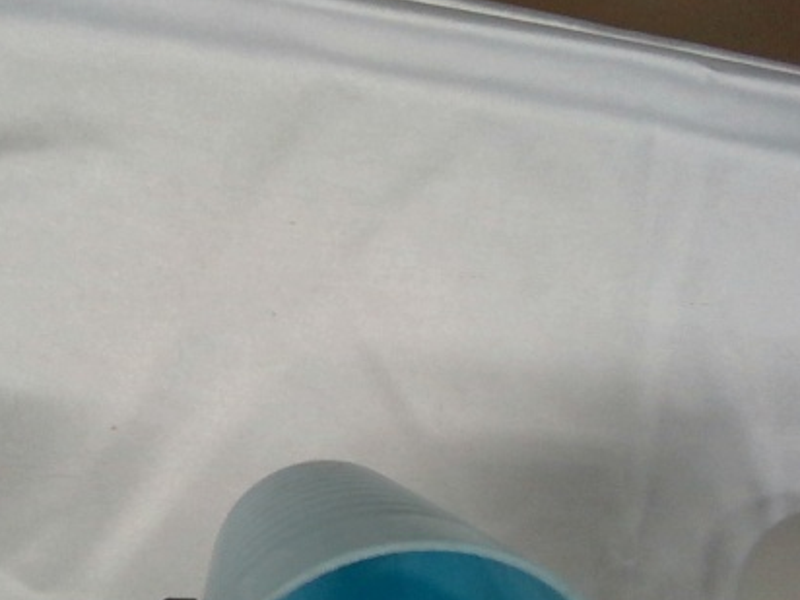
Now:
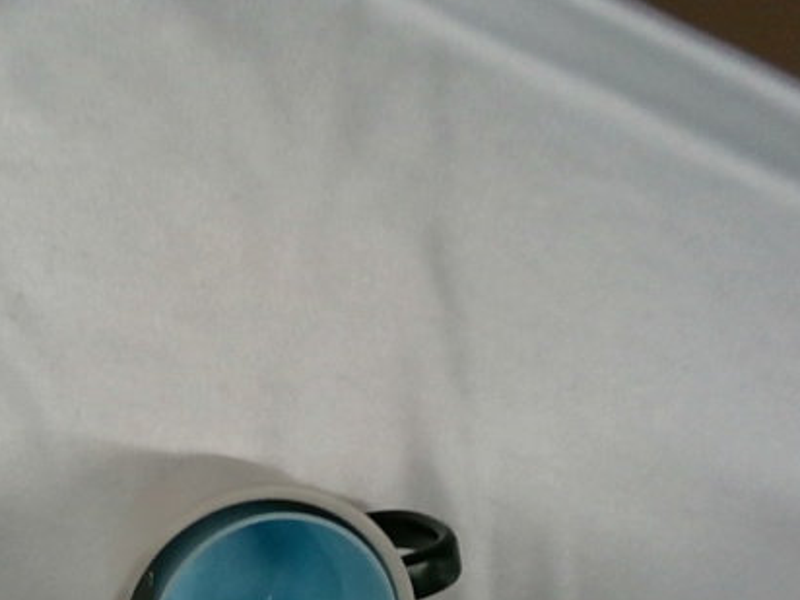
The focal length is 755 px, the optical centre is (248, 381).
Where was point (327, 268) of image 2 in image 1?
[644, 364]
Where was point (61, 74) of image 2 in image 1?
[453, 272]
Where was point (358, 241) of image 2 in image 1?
[664, 340]
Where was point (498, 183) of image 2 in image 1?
[761, 276]
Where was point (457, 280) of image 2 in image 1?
[737, 352]
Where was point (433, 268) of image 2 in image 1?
[719, 348]
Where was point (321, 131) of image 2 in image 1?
[630, 268]
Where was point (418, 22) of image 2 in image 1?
[690, 173]
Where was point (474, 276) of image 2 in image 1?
[750, 347]
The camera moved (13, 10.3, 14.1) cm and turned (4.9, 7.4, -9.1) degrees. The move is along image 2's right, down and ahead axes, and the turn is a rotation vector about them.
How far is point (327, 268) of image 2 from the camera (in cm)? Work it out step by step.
Same point in image 1: (644, 364)
Lens distortion: small
With the camera's turn undone = (644, 364) rotated by (-4.9, -7.4, 9.1) degrees = (522, 480)
Parallax in y = 480 - 268 = 212 px
Pixels from centre = 480 - 381 = 99 px
Depth = (focal length * move down - pixels from centre * move ahead) / parallax = (755 * 10.3 - 99 * 14.1) / 212 = (7776.5 - 1395.9) / 212 = 6380.6 / 212 = 30.1 cm
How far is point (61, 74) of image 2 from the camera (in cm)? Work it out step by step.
Same point in image 1: (453, 272)
Lens distortion: small
With the camera's turn undone = (453, 272) rotated by (-4.9, -7.4, 9.1) degrees = (360, 364)
Parallax in x = 360 - 61 = 299 px
Pixels from centre = 360 - 248 = 112 px
Depth = (focal length * move right - pixels from centre * move ahead) / parallax = (755 * 13 - 112 * 14.1) / 299 = (9815 - 1579.2) / 299 = 8235.8 / 299 = 27.5 cm
